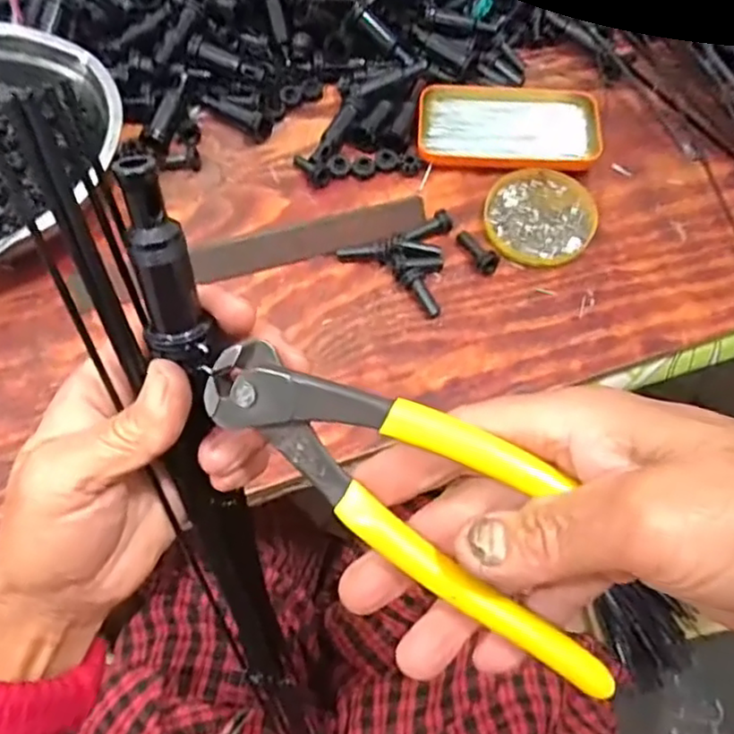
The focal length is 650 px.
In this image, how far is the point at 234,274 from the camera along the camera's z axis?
0.486 meters

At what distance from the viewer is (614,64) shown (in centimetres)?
57.9

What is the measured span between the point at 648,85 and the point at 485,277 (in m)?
0.250

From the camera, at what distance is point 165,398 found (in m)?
0.221

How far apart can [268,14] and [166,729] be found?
57.6 centimetres

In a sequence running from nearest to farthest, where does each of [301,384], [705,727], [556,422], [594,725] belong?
[556,422] < [301,384] < [594,725] < [705,727]

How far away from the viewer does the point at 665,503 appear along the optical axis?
0.159m

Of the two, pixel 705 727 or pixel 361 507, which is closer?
pixel 361 507

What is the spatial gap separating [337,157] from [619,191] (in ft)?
0.751

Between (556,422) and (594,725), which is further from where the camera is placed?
(594,725)

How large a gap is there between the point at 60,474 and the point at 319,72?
0.456 m

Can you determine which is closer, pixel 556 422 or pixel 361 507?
pixel 556 422

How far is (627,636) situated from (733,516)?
103.4 cm

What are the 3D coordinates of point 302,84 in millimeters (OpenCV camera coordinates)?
(-56, -245, 568)

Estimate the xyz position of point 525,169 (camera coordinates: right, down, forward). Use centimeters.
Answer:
(12.8, -15.9, 52.8)

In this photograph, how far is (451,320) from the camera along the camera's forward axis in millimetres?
473

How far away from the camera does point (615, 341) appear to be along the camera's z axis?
468 mm

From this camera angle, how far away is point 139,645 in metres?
0.566

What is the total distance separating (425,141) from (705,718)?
101.5cm

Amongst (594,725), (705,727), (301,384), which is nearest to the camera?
(301,384)

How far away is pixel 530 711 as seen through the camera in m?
0.493

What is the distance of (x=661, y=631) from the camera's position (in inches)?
41.59

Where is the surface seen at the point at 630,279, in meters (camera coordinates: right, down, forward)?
(0.197, -0.065, 0.490)
